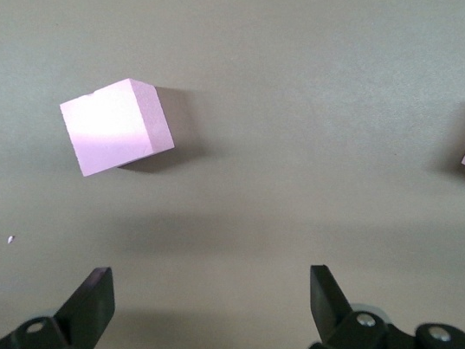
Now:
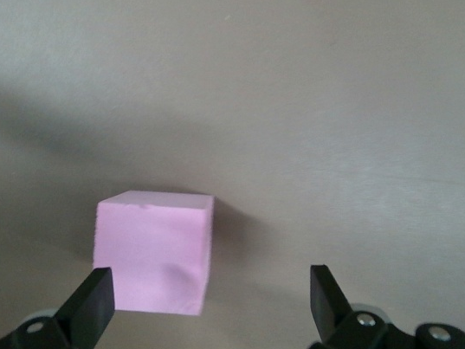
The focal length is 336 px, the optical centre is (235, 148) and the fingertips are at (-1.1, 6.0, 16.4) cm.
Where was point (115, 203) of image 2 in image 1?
[71, 100]
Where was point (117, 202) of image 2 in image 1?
[72, 99]
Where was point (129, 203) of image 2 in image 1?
[80, 96]
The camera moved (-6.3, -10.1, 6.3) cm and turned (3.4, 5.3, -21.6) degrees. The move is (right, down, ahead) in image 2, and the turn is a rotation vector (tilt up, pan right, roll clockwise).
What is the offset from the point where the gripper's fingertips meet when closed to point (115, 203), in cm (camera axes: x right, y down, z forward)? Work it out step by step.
Same point in image 1: (71, 100)
Lens distortion: small
With the camera's turn undone = (71, 100) rotated by (-3.4, -5.3, 21.6) degrees = (61, 53)
Parallax in y = 53 − 203 = -150 px
Pixels from centre = 53 − 148 = -95 px
Depth = (focal length × move down − pixels from centre × move ahead) / parallax = (336 × (-10.1) − (-95) × 6.3) / (-150) = (-3393.6 − (-598.5)) / (-150) = -2795.1 / (-150) = 18.6 cm
Right of the camera = (x − centre x) × depth / focal length = (115 − 235) × 18.6 / 336 = -6.6 cm
Down from the camera = (y − centre y) × depth / focal length = (203 − 148) × 18.6 / 336 = 3.0 cm
Offset = (right, down, depth) − fingertips = (-6.6, 3.0, 18.6) − (-1.1, 6.0, 16.4) = (-5.5, -3.0, 2.2) cm
Would the fingertips close on that exact spot? no
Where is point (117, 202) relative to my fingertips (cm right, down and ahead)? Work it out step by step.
Same point in image 1: (72, 99)
Lens distortion: small
With the camera's turn undone = (72, 99) rotated by (-3.4, -5.3, 21.6) degrees = (62, 53)
Parallax in y = 53 − 202 = -149 px
Pixels from centre = 53 − 148 = -95 px
Depth = (focal length × move down − pixels from centre × move ahead) / parallax = (336 × (-10.1) − (-95) × 6.3) / (-149) = (-3393.6 − (-598.5)) / (-149) = -2795.1 / (-149) = 18.8 cm
Right of the camera = (x − centre x) × depth / focal length = (117 − 235) × 18.8 / 336 = -6.6 cm
Down from the camera = (y − centre y) × depth / focal length = (202 − 148) × 18.8 / 336 = 3.0 cm
Offset = (right, down, depth) − fingertips = (-6.6, 3.0, 18.8) − (-1.1, 6.0, 16.4) = (-5.5, -3.0, 2.4) cm
Would the fingertips close on that exact spot? no
